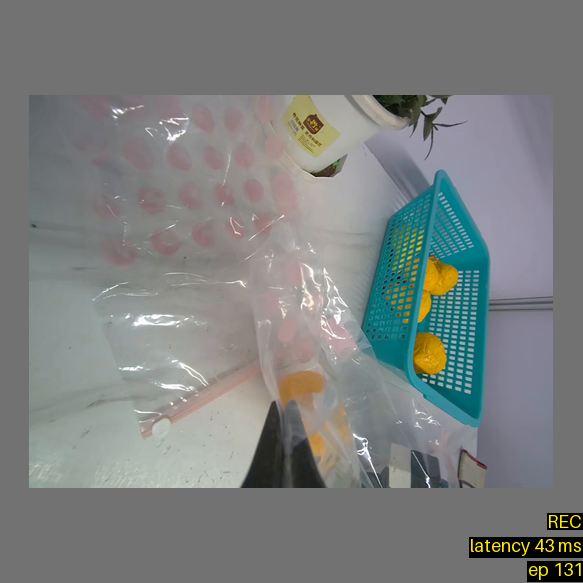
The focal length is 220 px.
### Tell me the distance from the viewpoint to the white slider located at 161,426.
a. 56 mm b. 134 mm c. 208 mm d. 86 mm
c. 208 mm

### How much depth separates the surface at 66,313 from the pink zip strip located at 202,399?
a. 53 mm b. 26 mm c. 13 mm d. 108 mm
a. 53 mm

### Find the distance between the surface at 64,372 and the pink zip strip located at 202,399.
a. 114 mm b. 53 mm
a. 114 mm

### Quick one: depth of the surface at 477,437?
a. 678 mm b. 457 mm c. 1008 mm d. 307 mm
a. 678 mm

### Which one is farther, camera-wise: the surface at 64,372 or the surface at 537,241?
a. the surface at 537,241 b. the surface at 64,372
a. the surface at 537,241

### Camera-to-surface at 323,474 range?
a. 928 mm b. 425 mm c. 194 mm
c. 194 mm

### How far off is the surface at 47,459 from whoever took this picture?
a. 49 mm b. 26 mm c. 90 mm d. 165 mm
d. 165 mm

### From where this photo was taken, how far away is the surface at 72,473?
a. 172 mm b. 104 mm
a. 172 mm

